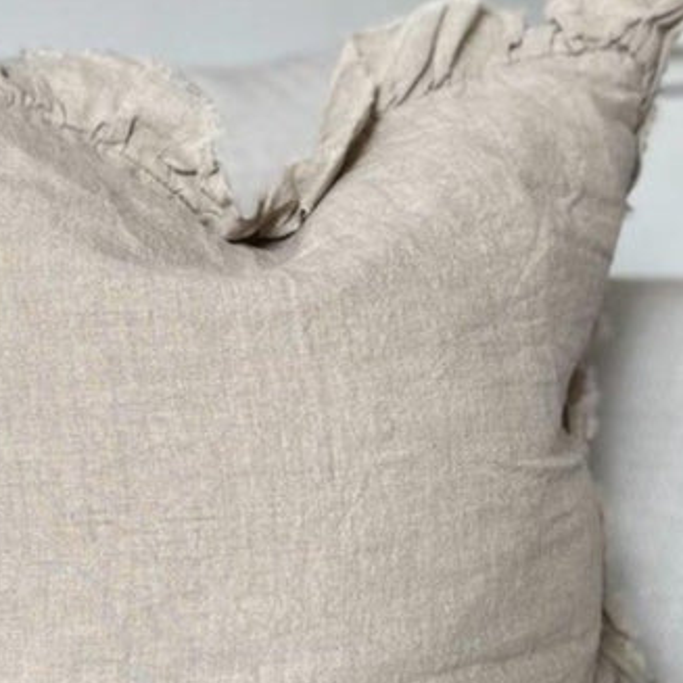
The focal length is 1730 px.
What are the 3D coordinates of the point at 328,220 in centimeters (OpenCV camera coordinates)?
(-1, -5, 76)

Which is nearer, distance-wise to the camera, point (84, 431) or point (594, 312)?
point (84, 431)

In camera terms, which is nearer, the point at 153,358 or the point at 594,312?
the point at 153,358

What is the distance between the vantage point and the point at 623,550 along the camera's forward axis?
109cm

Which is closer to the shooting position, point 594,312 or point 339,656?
point 339,656

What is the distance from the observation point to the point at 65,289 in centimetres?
68

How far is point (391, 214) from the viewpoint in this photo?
755mm

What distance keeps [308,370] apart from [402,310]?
0.05 metres

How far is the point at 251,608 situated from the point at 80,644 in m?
0.07

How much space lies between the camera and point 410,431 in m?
0.71

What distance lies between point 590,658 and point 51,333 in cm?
29

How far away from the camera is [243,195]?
1.05m

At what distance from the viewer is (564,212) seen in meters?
0.81

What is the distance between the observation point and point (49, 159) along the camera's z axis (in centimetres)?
73

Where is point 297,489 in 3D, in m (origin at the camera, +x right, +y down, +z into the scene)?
(-0.02, 0.06, 0.68)

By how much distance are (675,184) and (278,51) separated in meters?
0.44

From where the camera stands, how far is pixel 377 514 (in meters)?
0.69

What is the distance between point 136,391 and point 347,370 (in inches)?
3.4

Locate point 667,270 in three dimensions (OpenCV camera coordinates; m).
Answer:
(0.34, -0.08, 1.87)

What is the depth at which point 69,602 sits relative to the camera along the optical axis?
663 millimetres

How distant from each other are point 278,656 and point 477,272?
19 centimetres
